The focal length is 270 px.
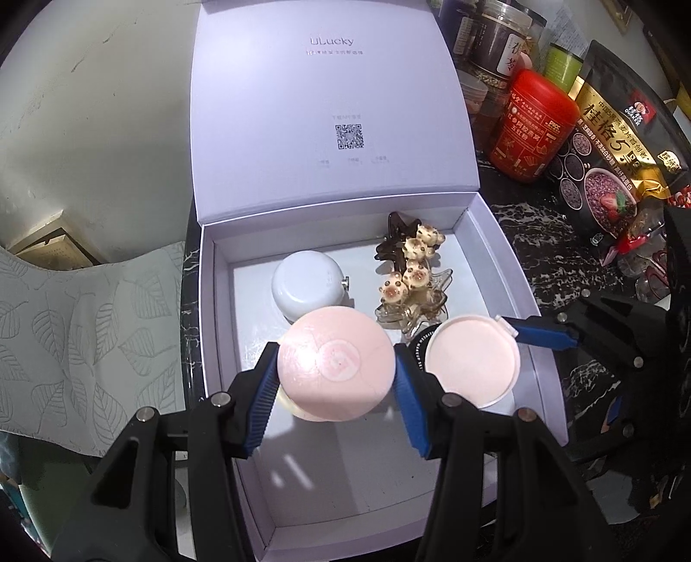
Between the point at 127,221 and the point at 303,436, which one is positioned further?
the point at 127,221

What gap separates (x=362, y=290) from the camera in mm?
211

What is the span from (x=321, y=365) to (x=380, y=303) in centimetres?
11.0

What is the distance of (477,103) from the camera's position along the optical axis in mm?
205

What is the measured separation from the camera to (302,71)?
15.1cm

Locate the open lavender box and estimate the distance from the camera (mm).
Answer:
(207,303), 152 mm

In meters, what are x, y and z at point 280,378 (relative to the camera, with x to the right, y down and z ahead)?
(-0.024, 0.041, 0.103)

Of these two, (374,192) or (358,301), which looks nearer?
(374,192)

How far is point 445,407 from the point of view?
72 millimetres

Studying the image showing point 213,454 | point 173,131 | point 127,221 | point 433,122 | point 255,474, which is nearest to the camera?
point 213,454

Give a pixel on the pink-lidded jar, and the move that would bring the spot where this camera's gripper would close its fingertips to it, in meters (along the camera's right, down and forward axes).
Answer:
(336, 368), offset (0.000, 0.002, -0.026)

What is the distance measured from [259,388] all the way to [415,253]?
13.8cm

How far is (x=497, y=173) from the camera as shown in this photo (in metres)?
0.306

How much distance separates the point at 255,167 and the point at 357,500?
0.243m

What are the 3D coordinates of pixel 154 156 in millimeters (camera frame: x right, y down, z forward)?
(-322, -214, 350)

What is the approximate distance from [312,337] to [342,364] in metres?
0.017

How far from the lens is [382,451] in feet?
0.519

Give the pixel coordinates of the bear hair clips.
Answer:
(413,273)

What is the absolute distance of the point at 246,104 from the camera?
0.150 m

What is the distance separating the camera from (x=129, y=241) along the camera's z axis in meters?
0.507

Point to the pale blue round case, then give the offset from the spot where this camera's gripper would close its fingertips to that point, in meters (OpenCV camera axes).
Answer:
(308, 285), offset (-0.019, -0.030, 0.040)
